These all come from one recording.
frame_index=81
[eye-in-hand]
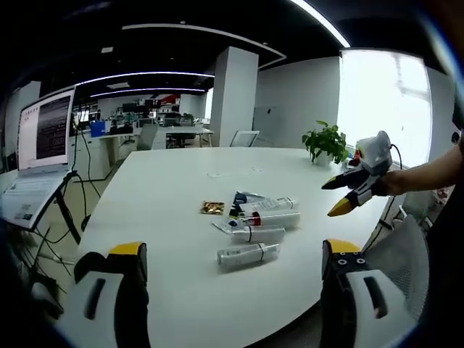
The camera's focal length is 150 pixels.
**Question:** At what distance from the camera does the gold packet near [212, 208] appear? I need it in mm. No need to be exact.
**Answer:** Approximately 431 millimeters.

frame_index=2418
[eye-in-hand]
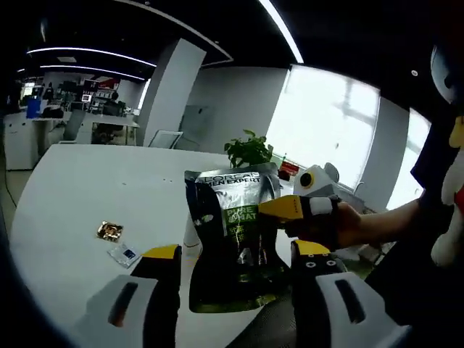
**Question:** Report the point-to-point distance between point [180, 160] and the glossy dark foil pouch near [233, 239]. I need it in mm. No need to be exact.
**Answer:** I get 976 millimeters.

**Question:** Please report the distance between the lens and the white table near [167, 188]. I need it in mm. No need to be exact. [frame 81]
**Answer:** It's 517 millimeters away.

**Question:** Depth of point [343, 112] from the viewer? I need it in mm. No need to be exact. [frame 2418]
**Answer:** Maybe 1893 millimeters.

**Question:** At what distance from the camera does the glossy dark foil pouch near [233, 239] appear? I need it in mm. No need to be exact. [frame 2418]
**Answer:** Roughly 128 millimeters.

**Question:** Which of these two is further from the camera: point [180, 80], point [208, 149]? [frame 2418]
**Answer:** It's point [208, 149].

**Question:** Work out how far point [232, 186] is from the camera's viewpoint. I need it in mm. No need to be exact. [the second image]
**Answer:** Maybe 158 millimeters.

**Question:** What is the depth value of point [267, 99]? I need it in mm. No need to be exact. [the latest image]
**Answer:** It's 2613 millimeters away.

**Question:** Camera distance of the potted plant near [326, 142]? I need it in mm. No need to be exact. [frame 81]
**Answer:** The camera is 943 millimeters from the potted plant near [326, 142].

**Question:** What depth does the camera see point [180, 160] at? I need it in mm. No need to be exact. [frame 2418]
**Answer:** Around 1016 millimeters.

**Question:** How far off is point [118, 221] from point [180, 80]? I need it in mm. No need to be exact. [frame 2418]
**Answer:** ~3053 millimeters

